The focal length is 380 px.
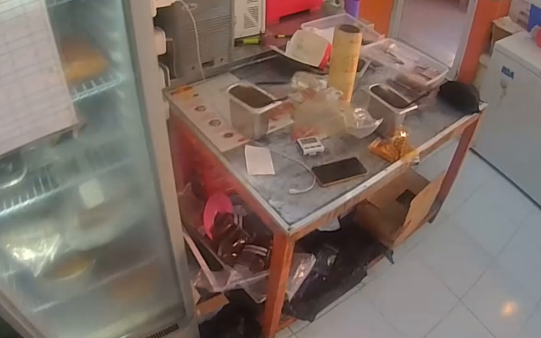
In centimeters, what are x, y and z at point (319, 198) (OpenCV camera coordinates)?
(13.8, 8.2, 105.8)

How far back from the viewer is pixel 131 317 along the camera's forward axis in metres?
1.154

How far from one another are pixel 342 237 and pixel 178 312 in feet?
2.771

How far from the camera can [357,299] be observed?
5.303ft

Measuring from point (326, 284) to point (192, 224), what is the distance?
64.4 cm

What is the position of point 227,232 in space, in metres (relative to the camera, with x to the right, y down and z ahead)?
(-0.188, 0.285, 1.689)

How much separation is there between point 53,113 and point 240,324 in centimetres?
124.2

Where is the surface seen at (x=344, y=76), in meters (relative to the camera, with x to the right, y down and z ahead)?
(0.251, -0.303, 1.234)

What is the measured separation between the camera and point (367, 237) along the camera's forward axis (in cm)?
176.2

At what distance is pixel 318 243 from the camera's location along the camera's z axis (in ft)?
5.664

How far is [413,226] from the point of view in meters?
1.787

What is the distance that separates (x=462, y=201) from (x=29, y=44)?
86.77 inches

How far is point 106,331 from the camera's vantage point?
43.22 inches

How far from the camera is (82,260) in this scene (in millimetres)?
878

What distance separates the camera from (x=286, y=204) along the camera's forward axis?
1029 mm

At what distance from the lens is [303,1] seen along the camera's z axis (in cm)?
195.1

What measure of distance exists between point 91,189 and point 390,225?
4.801ft
